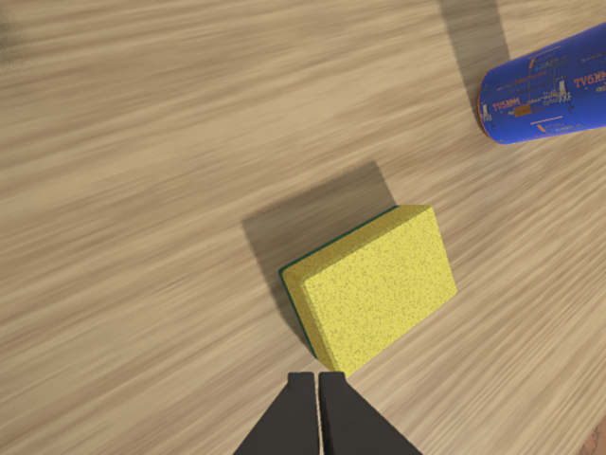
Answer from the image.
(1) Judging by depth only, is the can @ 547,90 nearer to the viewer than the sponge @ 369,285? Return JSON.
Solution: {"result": false}
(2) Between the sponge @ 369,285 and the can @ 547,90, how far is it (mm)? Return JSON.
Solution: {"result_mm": 183}
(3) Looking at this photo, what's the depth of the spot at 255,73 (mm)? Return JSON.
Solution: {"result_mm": 191}
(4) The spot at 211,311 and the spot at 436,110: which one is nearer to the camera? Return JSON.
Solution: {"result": "spot at 211,311"}
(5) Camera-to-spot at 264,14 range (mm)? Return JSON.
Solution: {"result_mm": 192}
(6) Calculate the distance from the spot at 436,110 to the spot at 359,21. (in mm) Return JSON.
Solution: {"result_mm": 89}
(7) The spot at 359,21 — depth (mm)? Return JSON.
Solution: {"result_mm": 221}
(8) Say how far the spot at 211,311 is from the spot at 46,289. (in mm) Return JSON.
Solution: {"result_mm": 77}
